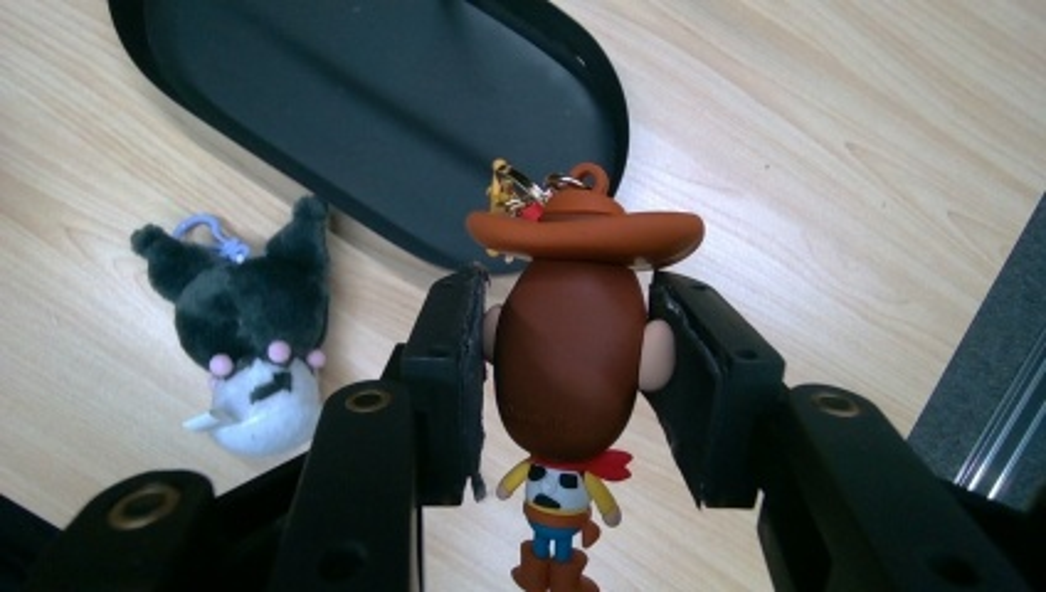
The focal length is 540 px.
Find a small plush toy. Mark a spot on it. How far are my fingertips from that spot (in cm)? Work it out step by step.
Where the fingertips would meet: pixel (564, 337), depth ≈ 11.2 cm
Small plush toy: pixel (247, 302), depth ≈ 25.4 cm
Ahead = object depth - fingertip depth = 25.4 - 11.2 = 14.2 cm
Right of the fingertips ≈ -13.9 cm
Down from the fingertips ≈ -0.6 cm
Distance = √(ahead² + right² + down²) = √(14.2² + (-13.9)² + (-0.6)²) = 19.9 cm
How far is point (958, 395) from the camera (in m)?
0.998
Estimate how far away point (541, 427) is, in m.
0.090
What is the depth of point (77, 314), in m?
0.296
